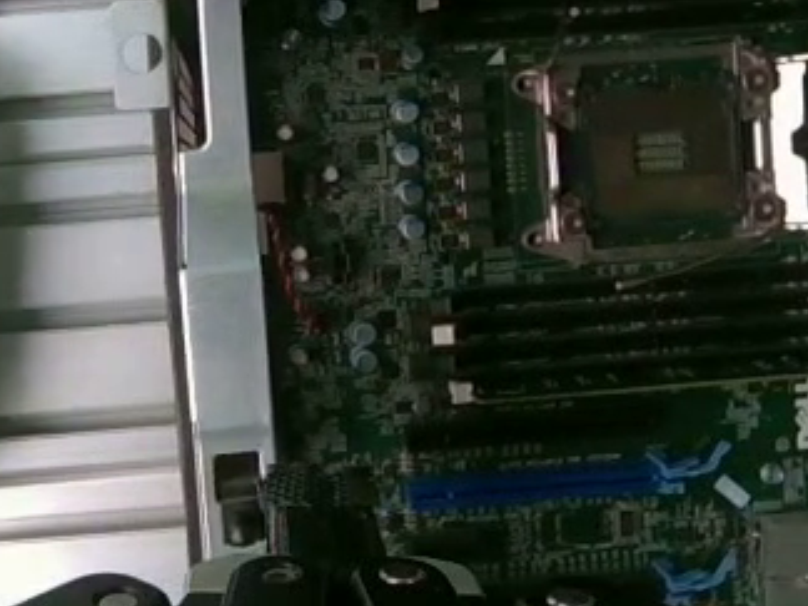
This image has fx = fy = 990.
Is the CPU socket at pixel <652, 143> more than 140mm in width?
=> no
